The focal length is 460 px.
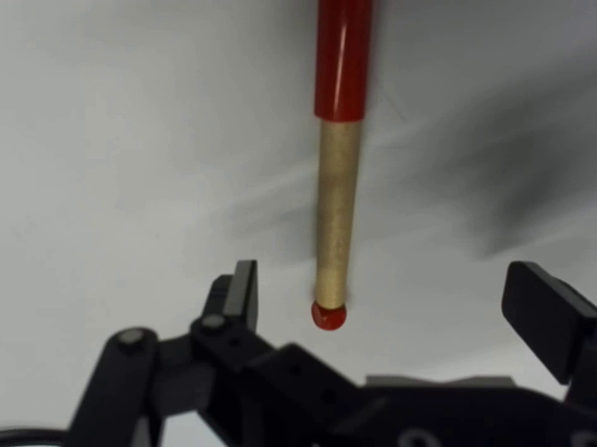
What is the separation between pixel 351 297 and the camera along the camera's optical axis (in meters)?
0.188

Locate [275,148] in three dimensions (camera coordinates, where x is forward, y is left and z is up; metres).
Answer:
(0.163, 0.008, 0.027)

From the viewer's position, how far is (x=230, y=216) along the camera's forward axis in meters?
0.177

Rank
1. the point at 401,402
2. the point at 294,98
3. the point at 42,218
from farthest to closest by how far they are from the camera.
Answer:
the point at 42,218
the point at 294,98
the point at 401,402

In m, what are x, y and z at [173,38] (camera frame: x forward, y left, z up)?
(0.150, 0.041, 0.061)

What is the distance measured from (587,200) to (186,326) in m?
0.166

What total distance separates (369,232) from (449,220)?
0.030 metres

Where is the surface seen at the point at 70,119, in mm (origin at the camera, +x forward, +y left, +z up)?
(166, 83, 38)

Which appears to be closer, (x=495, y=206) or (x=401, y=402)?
(x=401, y=402)

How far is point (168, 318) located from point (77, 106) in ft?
0.314

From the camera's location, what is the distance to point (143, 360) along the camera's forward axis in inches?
3.92

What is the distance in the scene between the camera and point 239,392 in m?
0.099

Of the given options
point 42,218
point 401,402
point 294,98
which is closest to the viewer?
point 401,402

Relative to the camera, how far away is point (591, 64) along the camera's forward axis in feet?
0.464

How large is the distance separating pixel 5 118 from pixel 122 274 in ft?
0.243

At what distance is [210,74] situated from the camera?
154mm

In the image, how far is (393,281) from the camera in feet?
0.600

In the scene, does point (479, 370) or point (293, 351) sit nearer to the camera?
point (293, 351)

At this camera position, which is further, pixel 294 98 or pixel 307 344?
pixel 307 344

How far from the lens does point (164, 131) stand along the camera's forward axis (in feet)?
0.541

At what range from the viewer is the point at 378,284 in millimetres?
184

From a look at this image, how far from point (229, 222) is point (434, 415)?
112 millimetres

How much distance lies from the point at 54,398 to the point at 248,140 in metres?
0.176
